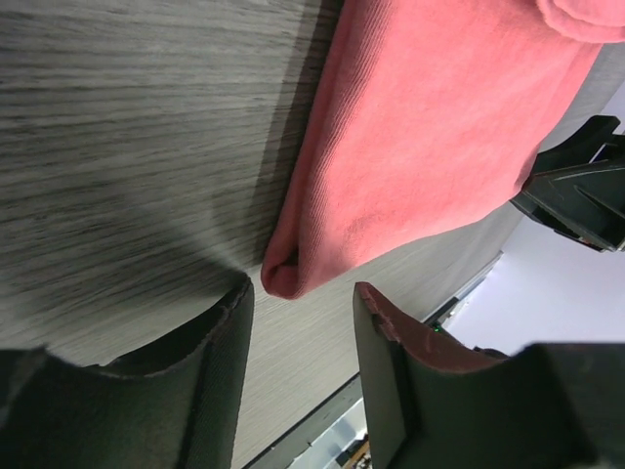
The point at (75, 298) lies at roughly 95 mm from the camera.
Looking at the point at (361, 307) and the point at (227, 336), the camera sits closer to the point at (227, 336).
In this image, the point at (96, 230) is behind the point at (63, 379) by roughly 51 mm.
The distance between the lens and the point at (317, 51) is 102 mm.
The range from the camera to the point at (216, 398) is 79 mm.
